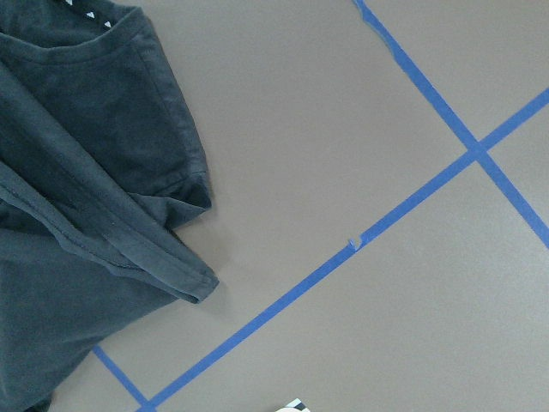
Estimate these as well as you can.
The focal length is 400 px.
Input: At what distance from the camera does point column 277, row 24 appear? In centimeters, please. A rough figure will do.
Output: 33 cm or so.
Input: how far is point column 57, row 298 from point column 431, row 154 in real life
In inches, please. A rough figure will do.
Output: Roughly 14 in in a straight line.
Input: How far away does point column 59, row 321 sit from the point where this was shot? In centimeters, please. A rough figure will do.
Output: 37 cm or so.
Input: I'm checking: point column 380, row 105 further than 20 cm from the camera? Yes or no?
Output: Yes
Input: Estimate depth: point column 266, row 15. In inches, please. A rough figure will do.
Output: Point column 266, row 15 sits about 13 in away.
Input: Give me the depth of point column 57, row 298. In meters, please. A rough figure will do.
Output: It's 0.37 m away.
